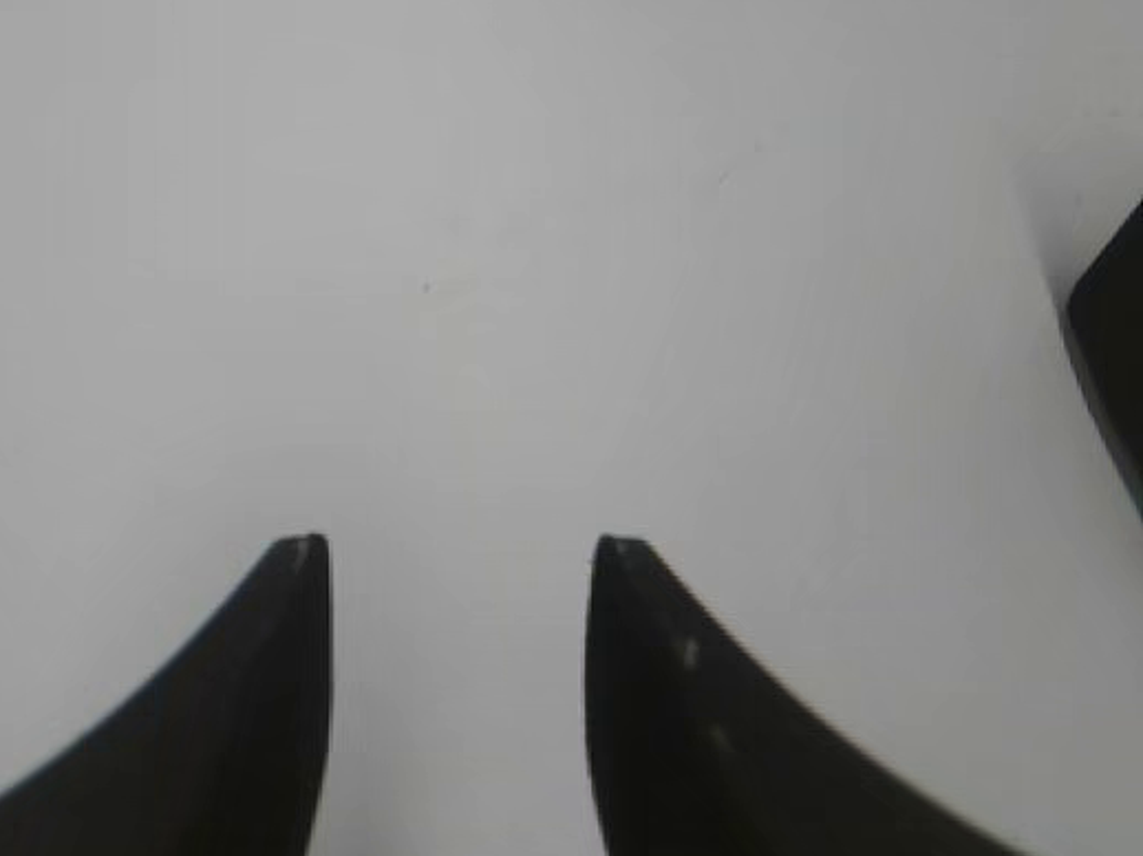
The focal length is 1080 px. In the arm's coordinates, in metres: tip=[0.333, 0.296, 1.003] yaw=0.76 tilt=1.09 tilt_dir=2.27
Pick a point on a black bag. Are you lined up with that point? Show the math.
Black bag: at (1111, 354)
Going straight down, the gripper lands: below the picture
Gap right in the picture: about 0.262 m
Gap up in the picture: about 0.209 m
Picture right, in the arm's axes = (cos(yaw), sin(yaw)) = (cos(0.76), sin(0.76)) = (0.725, 0.689)
Picture up, in the arm's axes = (-sin(yaw), cos(yaw)) = (-0.689, 0.725)
Move = gap right * picture right + gap up * picture up = 0.262 * (0.725, 0.689) + 0.209 * (-0.689, 0.725) = (0.046, 0.332) m
Target = tip + move = (0.333, 0.296) + (0.046, 0.332) = (0.379, 0.628) m
Distance to move = sqrt(0.046^2 + 0.332^2) = 0.335 m
Lined up (within 0.02 m)? 0.335 >= 0.02, so no
